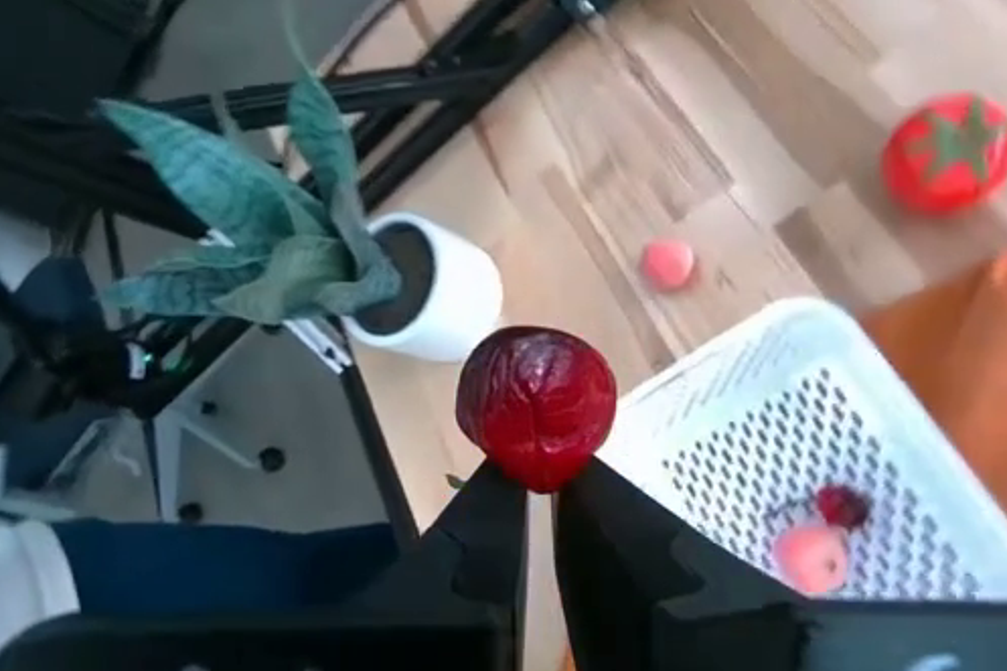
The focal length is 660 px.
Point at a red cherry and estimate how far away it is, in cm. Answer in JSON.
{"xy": [841, 505], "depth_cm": 32.2}
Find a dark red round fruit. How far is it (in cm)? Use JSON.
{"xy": [535, 388], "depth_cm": 9.3}
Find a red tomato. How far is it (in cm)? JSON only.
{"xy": [949, 157], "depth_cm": 30.2}
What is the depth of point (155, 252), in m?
2.336
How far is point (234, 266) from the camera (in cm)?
36.8
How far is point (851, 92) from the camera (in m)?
0.370
